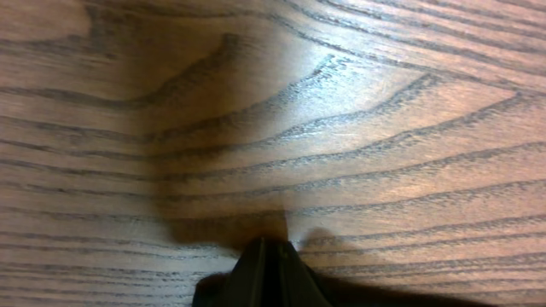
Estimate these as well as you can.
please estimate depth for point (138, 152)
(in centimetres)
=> 8.4 cm
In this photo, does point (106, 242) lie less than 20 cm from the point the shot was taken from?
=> Yes
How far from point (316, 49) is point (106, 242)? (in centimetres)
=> 9.1 cm
